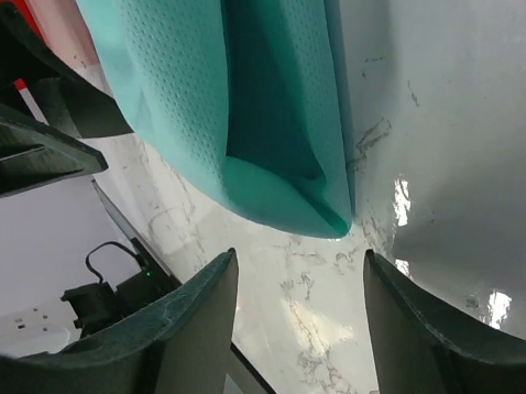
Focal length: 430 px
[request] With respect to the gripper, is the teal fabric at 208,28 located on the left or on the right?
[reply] left
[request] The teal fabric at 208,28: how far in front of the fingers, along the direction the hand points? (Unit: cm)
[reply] 1.7 cm
